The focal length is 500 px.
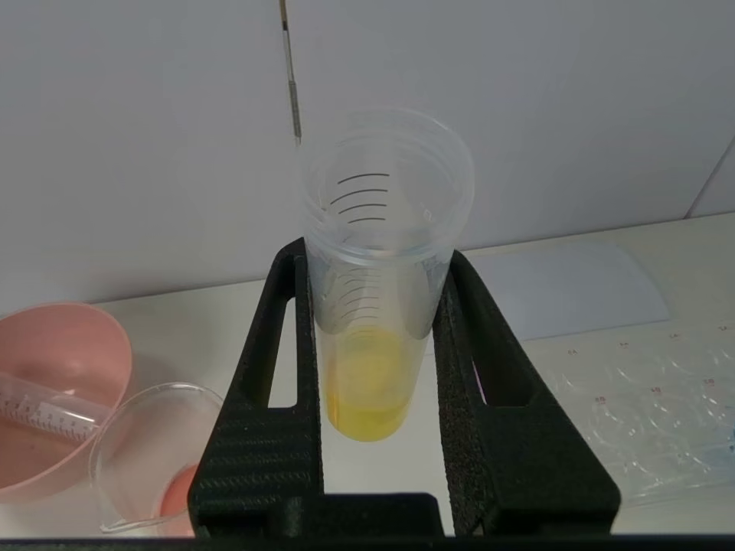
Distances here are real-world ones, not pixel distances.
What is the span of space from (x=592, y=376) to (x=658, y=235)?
0.201 meters

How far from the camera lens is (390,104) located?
1.244 feet

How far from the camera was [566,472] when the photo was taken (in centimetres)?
7.0

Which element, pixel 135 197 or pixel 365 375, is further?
pixel 135 197

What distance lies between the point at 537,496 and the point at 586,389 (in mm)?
375

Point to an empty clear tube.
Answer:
(35, 405)

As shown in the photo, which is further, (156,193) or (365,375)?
(156,193)

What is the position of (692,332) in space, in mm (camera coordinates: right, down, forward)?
(277, 49, 443)

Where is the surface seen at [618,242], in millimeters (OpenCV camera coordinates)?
(252, -34, 516)

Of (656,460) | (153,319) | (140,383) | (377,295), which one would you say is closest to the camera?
(377,295)

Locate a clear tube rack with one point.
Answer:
[656,398]

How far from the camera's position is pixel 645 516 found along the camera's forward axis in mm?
344

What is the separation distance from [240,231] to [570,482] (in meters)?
0.404

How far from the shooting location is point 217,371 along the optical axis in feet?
1.369

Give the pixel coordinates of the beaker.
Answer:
(151, 448)

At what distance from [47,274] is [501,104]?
420 millimetres

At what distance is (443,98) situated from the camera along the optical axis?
0.385 m

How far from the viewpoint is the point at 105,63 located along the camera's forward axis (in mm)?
313

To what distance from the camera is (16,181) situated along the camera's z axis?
356mm

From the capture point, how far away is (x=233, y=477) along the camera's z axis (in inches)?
2.71
